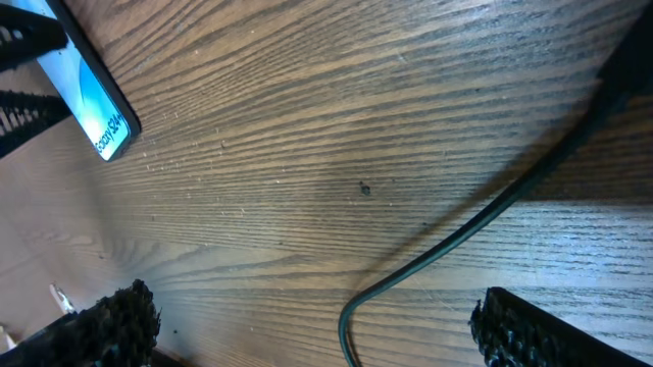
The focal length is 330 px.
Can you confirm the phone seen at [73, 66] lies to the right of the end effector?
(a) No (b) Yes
(a) No
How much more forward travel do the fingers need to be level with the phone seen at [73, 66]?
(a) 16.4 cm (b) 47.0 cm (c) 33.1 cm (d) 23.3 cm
(a) 16.4 cm
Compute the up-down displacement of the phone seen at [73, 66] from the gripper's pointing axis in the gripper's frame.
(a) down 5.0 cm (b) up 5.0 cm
(b) up 5.0 cm
